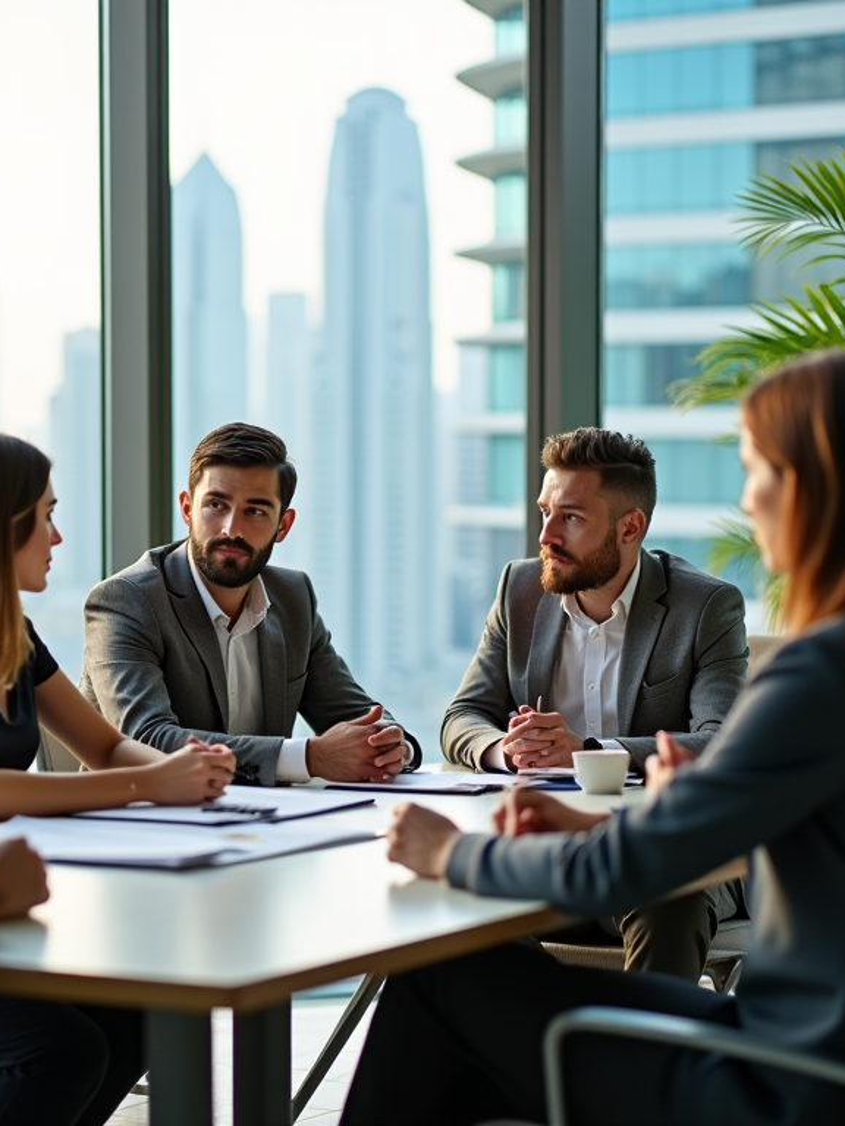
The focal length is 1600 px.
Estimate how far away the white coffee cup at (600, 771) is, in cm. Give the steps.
Edge pixels: (572, 760), (630, 760)
Real size ≈ 9.3 cm
Size in the image = 630 − 572 = 58 px
Distance = focal length × real size ÷ size in the image = 1600 × 9.3 ÷ 58 = 256.6 cm
